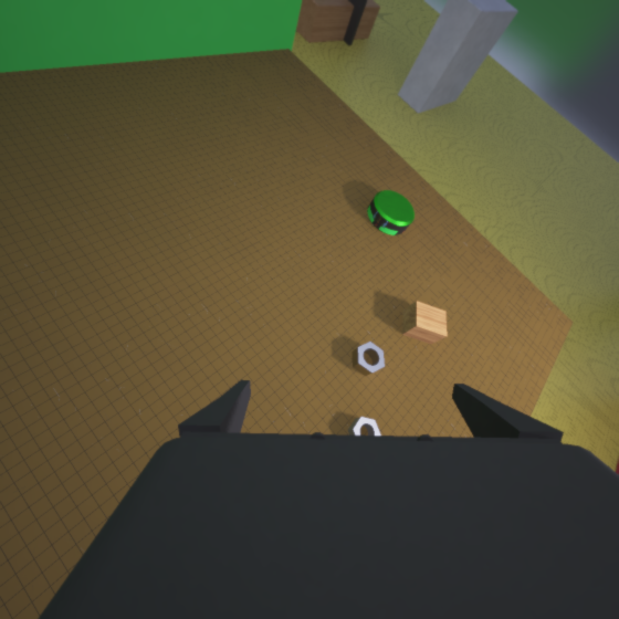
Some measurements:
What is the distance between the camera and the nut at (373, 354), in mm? 411 mm.
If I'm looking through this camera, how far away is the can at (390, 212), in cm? I'd say 51.9 cm.
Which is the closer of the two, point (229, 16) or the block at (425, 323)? That's the block at (425, 323).
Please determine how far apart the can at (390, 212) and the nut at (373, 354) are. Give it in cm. The distance is about 26.6 cm.
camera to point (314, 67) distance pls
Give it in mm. It's roughly 2024 mm from the lens.
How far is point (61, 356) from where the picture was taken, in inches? It's roughly 12.0 in from the lens.
